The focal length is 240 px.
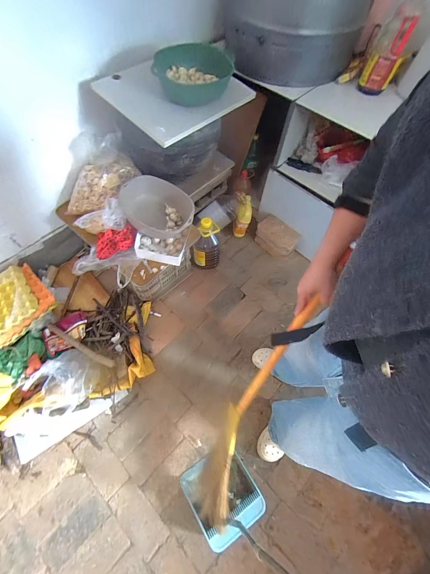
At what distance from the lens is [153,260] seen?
3.384 feet

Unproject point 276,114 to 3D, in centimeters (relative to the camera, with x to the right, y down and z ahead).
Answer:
(30.8, -88.3, 129.3)

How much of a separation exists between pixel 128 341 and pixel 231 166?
3.375 feet

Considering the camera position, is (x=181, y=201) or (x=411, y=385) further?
(x=181, y=201)

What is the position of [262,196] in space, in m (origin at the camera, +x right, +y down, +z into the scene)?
(0.273, -0.524, 1.453)

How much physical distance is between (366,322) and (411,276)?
0.180ft

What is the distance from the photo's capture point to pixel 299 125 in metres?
1.12

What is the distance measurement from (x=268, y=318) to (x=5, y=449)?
4.097 ft

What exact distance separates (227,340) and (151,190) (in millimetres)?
769

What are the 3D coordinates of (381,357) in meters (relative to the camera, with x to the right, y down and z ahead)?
(0.149, 0.064, 0.225)

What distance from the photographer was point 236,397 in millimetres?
1040

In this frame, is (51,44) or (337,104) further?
(337,104)

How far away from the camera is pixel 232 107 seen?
37.50 inches

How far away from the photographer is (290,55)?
99.2cm

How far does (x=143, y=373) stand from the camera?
100.6 centimetres

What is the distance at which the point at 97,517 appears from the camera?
2.714 feet

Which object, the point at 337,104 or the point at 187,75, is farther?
the point at 337,104

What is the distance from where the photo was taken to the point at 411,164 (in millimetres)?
215

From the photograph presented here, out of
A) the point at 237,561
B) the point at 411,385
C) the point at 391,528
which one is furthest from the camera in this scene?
the point at 391,528

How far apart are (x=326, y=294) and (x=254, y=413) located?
0.77 m

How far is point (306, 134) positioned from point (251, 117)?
295 mm

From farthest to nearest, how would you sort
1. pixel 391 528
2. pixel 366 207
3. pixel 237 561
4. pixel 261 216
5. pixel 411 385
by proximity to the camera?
pixel 261 216
pixel 391 528
pixel 237 561
pixel 366 207
pixel 411 385

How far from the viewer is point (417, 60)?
39.48 inches
